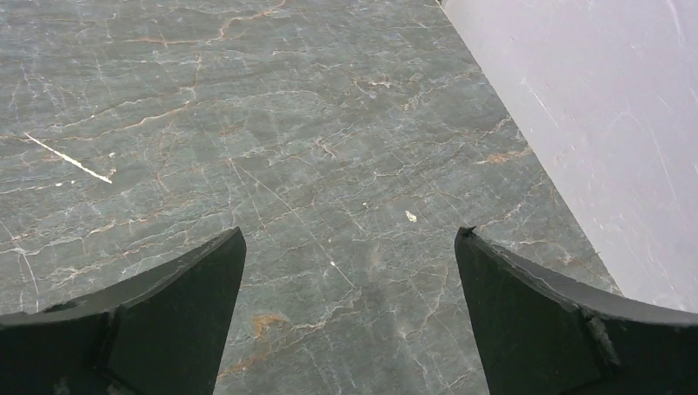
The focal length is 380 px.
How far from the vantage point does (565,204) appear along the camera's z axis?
1.040ft

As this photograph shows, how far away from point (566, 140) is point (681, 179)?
3.97 inches

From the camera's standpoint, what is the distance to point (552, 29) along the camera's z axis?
0.368 meters

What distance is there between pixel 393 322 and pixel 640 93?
26.9 cm

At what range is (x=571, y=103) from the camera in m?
0.351

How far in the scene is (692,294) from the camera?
260 millimetres

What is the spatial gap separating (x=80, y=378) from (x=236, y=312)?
0.149m

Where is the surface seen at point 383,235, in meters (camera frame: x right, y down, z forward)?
(0.023, 0.026, 0.257)

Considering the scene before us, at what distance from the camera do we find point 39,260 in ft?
0.656

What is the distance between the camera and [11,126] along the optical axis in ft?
0.800

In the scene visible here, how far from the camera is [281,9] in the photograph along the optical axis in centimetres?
39.5

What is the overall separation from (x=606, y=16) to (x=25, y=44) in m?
0.472

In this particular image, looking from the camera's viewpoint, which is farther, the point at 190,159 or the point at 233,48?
the point at 233,48

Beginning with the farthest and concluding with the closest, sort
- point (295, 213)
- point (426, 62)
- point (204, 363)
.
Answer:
point (426, 62)
point (295, 213)
point (204, 363)

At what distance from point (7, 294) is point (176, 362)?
159mm

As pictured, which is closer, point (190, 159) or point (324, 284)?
point (324, 284)

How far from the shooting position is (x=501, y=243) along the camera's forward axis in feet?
0.905

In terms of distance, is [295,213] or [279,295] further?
[295,213]

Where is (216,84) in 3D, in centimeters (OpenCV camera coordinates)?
(-10.8, -9.3, 30.7)

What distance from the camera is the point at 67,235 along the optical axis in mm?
211

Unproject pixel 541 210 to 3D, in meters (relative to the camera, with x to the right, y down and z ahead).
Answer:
(0.159, 0.010, 0.306)

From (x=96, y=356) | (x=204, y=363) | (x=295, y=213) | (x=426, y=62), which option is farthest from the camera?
(x=426, y=62)

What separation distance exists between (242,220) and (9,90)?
0.624ft
